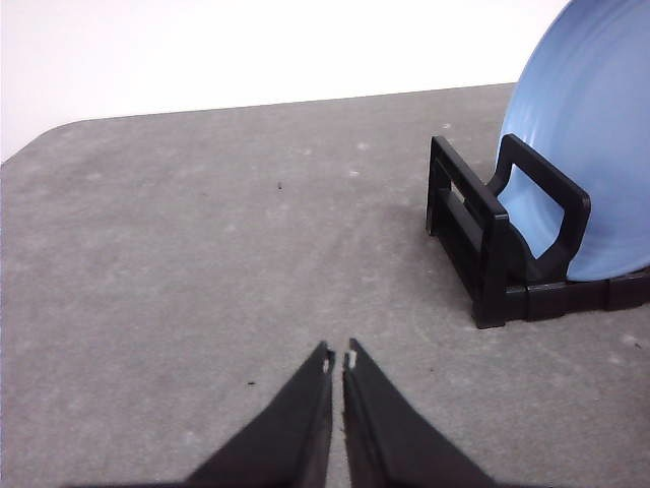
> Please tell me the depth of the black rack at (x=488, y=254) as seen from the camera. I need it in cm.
25.7 centimetres
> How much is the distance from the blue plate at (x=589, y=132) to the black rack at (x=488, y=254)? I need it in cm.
14.1 centimetres
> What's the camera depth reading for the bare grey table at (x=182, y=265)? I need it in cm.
35.8 centimetres
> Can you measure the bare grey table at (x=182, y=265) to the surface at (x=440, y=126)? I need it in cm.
35.9 centimetres
